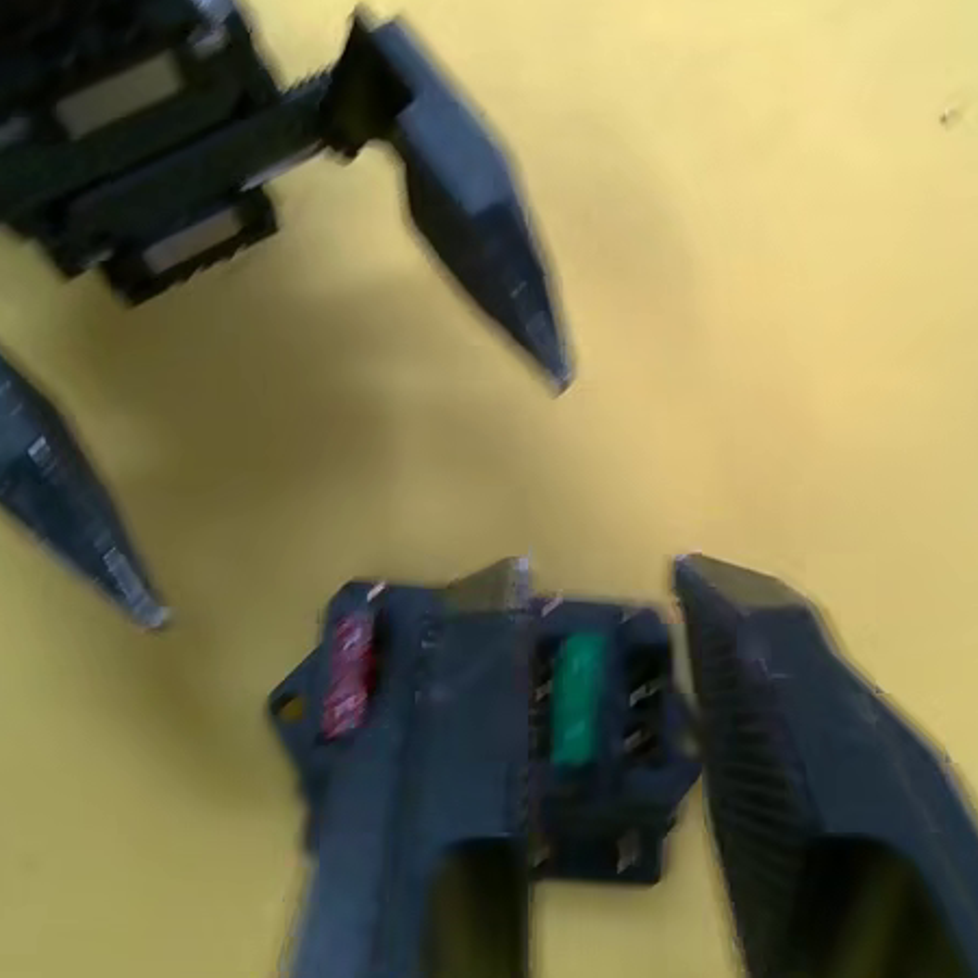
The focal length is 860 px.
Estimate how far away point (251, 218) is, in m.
0.158
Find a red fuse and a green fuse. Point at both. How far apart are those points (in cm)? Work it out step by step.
Red fuse: pixel (350, 650), depth ≈ 14.0 cm
Green fuse: pixel (579, 676), depth ≈ 13.7 cm
Offset across the image ≈ 3.7 cm
Depth offset = 14.0 − 13.7 = 0.3 cm
Distance = √(offset across the image² + depth offset²) = √(3.7² + 0.3²) = 3.7 cm
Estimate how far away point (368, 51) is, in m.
0.142
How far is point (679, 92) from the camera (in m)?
0.228
